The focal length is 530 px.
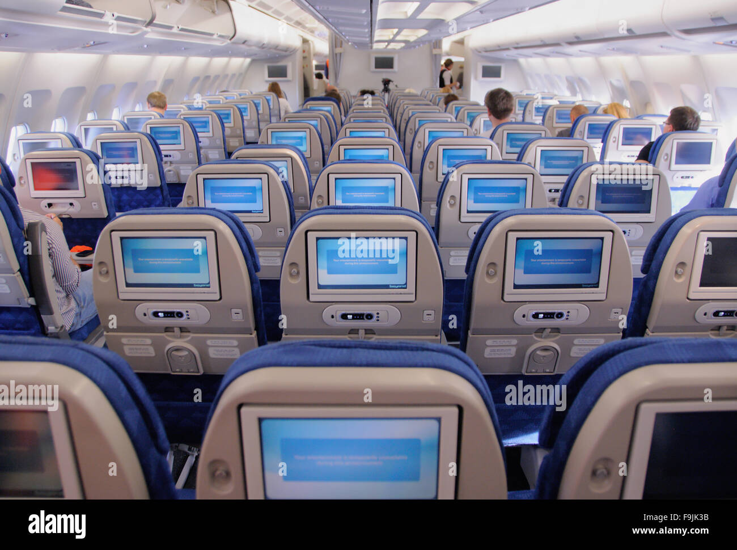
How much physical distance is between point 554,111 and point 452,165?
191 inches

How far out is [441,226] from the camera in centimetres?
365

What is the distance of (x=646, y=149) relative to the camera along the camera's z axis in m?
5.27

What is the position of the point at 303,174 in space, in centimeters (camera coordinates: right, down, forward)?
(-55, -84, 450)

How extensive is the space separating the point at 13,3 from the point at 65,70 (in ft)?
16.5

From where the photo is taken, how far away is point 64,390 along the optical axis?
2.87 ft

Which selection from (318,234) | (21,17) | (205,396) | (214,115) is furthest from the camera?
(214,115)

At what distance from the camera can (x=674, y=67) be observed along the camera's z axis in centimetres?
915

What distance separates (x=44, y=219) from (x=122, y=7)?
486cm

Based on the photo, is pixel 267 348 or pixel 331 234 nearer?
pixel 267 348

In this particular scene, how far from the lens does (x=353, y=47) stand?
21.4 m

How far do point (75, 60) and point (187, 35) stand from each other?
1.87m

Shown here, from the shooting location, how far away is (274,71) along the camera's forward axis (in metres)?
20.7

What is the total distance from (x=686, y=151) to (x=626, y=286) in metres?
3.65

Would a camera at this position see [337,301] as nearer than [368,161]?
Yes

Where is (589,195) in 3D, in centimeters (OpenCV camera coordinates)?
(140, -51, 339)

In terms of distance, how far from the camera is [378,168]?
355cm

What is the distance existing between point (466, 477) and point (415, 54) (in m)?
23.1

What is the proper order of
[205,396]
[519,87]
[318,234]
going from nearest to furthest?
[318,234] < [205,396] < [519,87]

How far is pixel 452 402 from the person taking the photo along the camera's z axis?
0.87 meters

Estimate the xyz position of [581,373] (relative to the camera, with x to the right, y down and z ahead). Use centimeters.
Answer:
(42, 19, 104)

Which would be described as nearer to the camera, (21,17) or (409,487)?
(409,487)

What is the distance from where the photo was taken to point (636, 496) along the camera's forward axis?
3.16 ft
